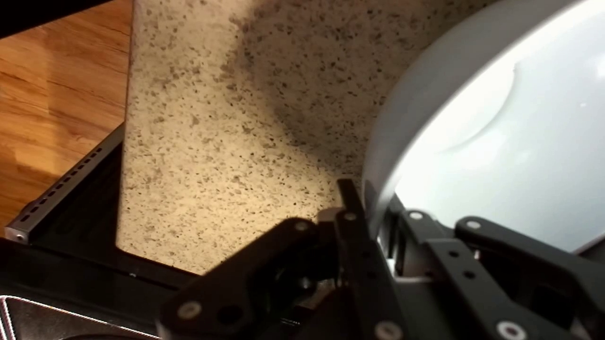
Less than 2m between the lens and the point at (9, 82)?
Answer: yes
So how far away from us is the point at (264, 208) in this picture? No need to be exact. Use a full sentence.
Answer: The z-distance from the camera to the point at (264, 208) is 0.30m.
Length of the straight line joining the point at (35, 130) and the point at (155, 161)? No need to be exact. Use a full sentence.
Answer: The real-world distance between the point at (35, 130) and the point at (155, 161) is approximately 1.43m.
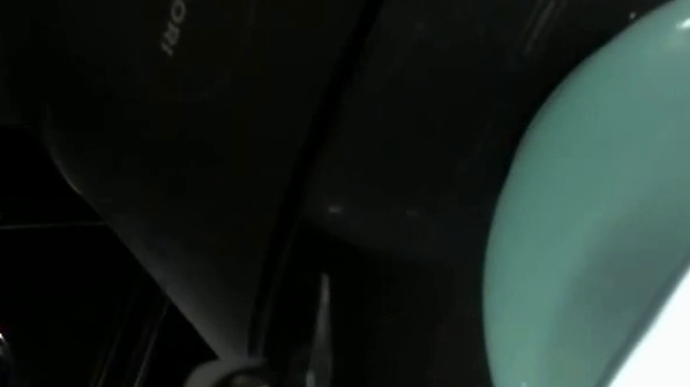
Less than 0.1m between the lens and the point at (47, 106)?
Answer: no
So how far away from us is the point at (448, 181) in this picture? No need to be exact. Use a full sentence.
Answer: The z-distance from the camera to the point at (448, 181) is 0.23m.
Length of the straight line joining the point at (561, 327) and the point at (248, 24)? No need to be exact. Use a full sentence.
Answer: The real-world distance between the point at (561, 327) and the point at (248, 24) is approximately 0.11m.
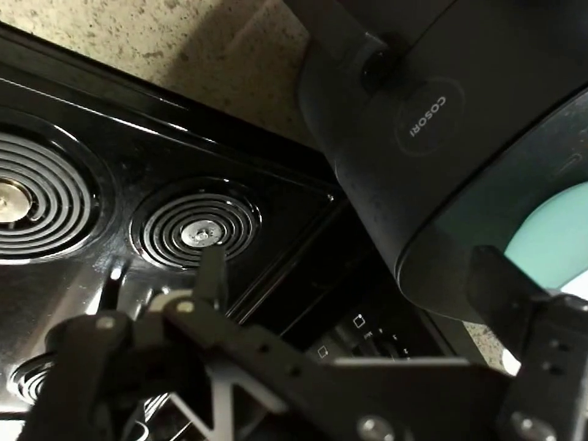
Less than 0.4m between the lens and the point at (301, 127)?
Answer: no
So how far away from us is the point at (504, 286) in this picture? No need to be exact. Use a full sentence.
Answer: The z-distance from the camera to the point at (504, 286) is 0.14m.
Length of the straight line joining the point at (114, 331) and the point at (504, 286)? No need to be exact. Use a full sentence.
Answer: The real-world distance between the point at (114, 331) and the point at (504, 286) is approximately 0.11m.
